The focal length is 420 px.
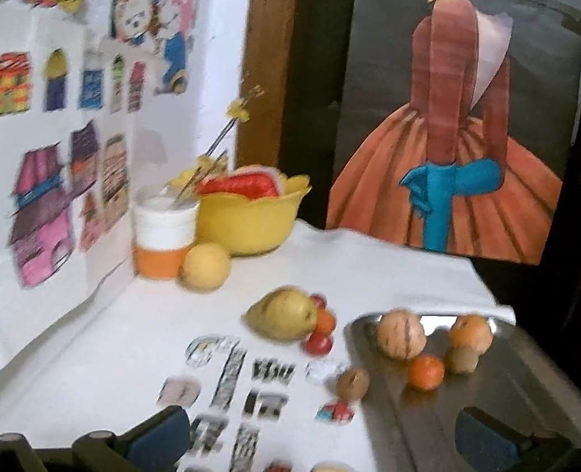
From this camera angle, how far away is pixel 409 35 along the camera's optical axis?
0.845 metres

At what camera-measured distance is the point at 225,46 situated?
0.688 metres

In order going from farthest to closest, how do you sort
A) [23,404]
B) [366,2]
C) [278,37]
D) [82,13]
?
1. [366,2]
2. [278,37]
3. [82,13]
4. [23,404]

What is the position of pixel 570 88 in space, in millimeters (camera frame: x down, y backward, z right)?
(-414, -842, 691)

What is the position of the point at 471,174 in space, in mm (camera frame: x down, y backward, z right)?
(-162, -934, 429)

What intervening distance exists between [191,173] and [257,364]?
407 millimetres

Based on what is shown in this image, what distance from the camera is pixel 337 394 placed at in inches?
12.87

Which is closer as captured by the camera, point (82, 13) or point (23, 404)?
point (23, 404)

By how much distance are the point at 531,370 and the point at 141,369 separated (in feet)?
1.264

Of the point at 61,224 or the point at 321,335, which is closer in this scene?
the point at 61,224

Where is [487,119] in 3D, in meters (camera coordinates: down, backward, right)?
(-0.295, -0.890, 0.457)

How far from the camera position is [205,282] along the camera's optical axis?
47.8 centimetres

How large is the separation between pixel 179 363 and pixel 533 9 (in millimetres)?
1070

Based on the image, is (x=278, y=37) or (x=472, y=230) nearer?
(x=278, y=37)

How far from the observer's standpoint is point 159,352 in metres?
0.363

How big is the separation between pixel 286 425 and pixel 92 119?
32.3 centimetres

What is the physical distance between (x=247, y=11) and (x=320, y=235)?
1.410ft

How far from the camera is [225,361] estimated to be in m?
0.359

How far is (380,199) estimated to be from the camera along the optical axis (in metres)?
0.970

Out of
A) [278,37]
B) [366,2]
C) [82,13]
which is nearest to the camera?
[82,13]

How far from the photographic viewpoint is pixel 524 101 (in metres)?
0.866

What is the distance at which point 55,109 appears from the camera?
296 mm

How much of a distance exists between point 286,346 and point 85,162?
0.263 metres
